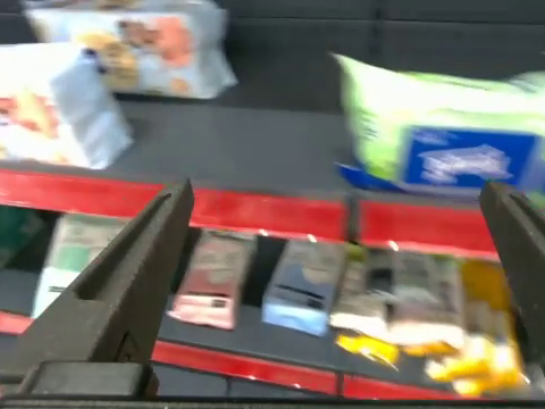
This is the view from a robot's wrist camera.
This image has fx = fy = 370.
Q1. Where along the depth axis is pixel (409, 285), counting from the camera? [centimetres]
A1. 61.7 cm.

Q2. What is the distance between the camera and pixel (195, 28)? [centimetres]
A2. 43.1 cm.

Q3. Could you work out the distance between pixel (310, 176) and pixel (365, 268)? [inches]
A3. 14.7 in.

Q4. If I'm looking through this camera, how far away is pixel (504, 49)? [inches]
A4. 19.1 in.

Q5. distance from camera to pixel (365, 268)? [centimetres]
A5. 68.2 cm.

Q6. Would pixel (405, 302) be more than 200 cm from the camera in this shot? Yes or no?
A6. No.

